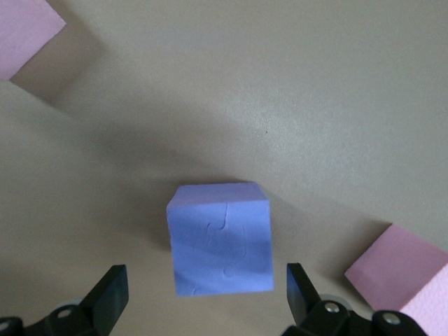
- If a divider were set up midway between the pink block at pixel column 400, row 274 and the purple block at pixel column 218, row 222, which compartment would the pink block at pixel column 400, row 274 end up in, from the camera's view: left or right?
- right
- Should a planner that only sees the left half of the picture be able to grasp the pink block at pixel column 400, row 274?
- no
